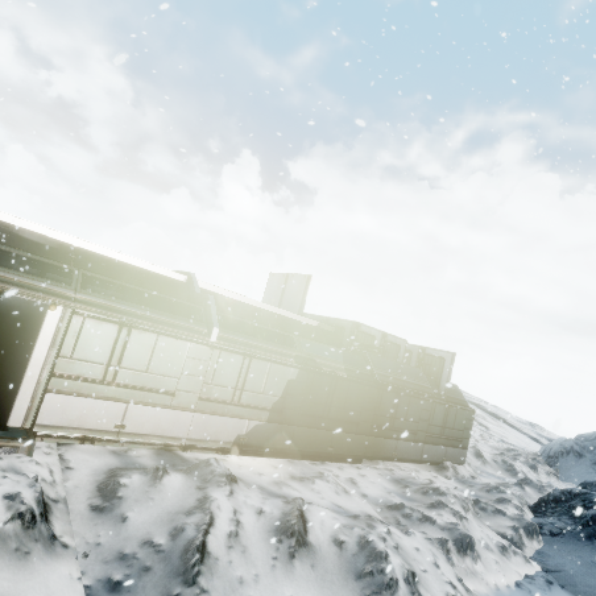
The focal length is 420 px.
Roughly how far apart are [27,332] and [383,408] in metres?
12.0

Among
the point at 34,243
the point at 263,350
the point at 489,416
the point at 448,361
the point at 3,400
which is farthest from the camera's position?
the point at 489,416

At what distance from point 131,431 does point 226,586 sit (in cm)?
474

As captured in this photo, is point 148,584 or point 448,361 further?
point 448,361

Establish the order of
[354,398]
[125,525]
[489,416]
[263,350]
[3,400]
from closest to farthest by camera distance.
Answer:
[125,525] → [3,400] → [263,350] → [354,398] → [489,416]

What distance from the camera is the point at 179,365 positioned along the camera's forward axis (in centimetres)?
1093

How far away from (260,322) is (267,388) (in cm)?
294

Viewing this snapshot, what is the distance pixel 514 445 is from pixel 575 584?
25.3m

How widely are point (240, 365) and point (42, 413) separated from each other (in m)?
4.92

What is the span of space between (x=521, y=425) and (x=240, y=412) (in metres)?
48.7

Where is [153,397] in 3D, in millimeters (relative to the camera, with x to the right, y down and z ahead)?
(-3620, 2502, 10557)

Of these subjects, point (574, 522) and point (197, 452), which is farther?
point (574, 522)

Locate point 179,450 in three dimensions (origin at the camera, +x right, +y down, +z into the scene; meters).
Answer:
(-3.10, 4.00, 11.11)

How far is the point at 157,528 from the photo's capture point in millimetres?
7400

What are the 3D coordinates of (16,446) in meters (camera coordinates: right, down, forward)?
(-5.50, 2.91, 8.22)

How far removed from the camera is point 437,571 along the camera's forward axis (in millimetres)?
9199

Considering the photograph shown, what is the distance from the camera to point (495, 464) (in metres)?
23.4

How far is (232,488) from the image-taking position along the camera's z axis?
8.97m

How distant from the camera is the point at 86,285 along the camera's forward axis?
58.6ft

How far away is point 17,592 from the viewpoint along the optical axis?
540cm

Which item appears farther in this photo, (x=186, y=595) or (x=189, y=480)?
(x=189, y=480)

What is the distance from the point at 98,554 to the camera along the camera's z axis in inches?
265

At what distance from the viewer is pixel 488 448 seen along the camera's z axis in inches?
1128
